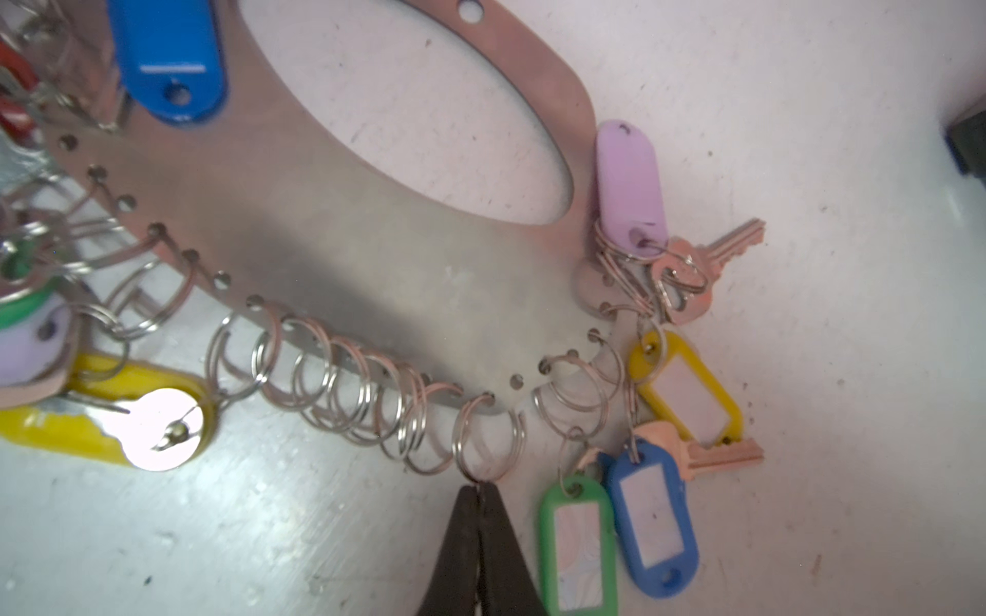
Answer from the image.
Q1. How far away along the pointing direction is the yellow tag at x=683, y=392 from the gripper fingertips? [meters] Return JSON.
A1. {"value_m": 0.029}

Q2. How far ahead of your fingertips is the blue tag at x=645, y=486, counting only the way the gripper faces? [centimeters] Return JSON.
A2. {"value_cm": 1.0}

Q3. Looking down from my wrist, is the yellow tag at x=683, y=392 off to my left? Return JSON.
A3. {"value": false}

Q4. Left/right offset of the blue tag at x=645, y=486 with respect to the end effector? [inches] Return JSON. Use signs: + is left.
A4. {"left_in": -2.2}

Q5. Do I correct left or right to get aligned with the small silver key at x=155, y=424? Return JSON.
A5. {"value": "left"}

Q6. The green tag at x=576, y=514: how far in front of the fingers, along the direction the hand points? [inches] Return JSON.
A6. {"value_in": 0.2}

